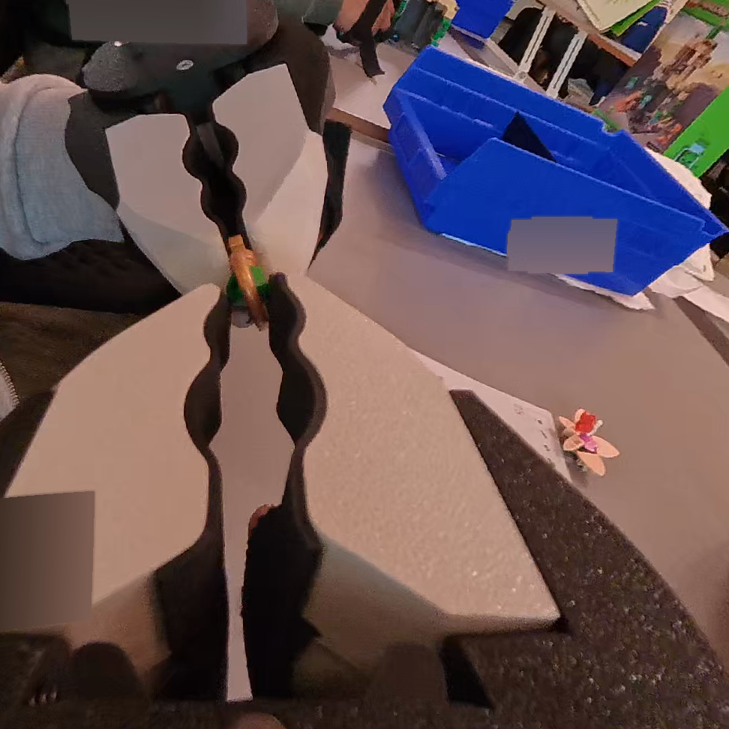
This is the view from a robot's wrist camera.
> What distance separates the grey table at [515, 334] from the camera? (Unit: inches) Roughly is fine. Answer in JSON.
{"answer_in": 21}
> Please compute the straight-line distance between the blue bin at [554, 185] and the grey table at [515, 334]. (Unit: inches) Roughly is fine. Answer in JSON.
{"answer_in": 6}
> How far are point [486, 502] and point [403, 109] from each other? (Unit: inches) Roughly is fine. Answer in JSON.
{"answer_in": 25}
